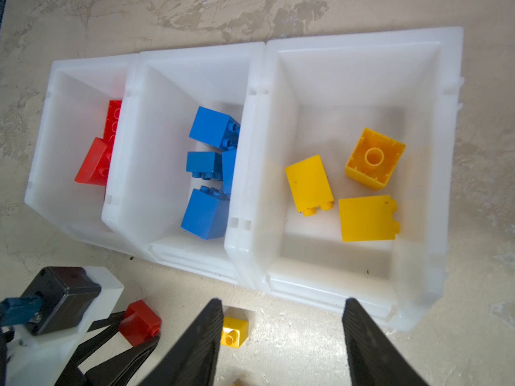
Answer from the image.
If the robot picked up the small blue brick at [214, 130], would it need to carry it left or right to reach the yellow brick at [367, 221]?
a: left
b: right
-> b: right
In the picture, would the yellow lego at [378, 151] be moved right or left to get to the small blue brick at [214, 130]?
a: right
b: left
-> b: left
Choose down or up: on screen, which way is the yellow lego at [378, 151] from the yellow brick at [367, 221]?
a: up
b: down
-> a: up
